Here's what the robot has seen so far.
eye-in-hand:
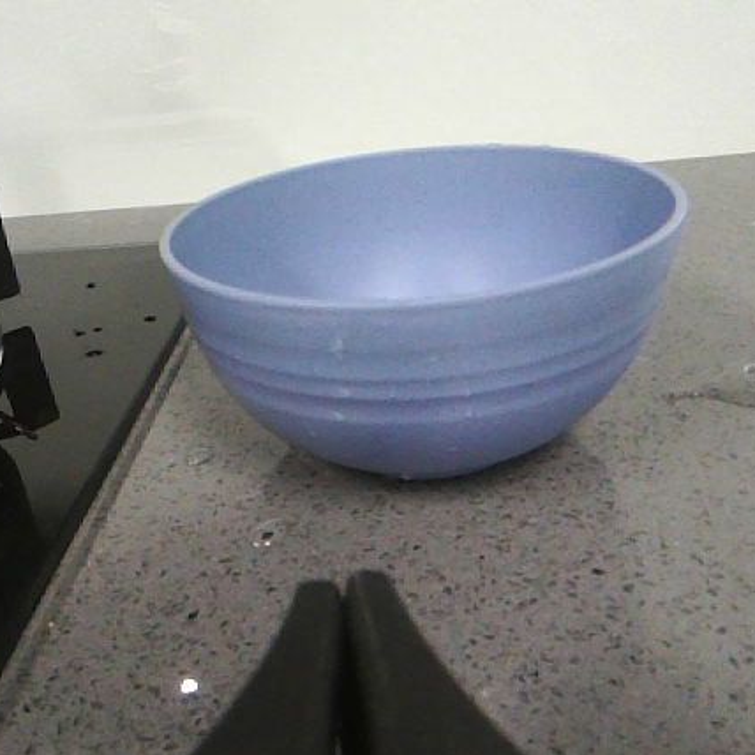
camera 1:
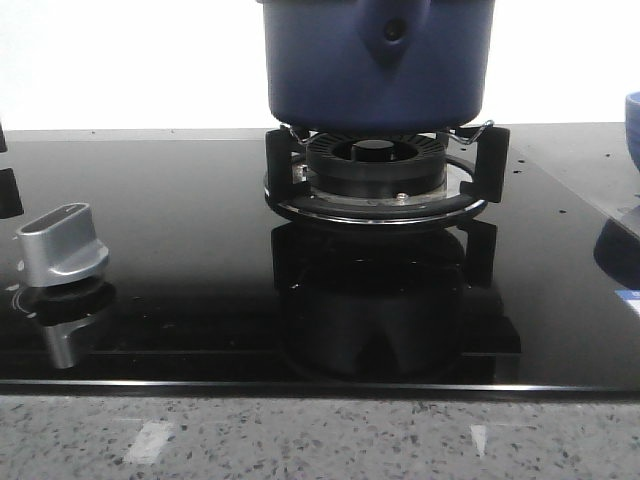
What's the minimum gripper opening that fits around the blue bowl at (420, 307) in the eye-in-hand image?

12.1 centimeters

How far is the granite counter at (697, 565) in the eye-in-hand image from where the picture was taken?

21.7 centimeters

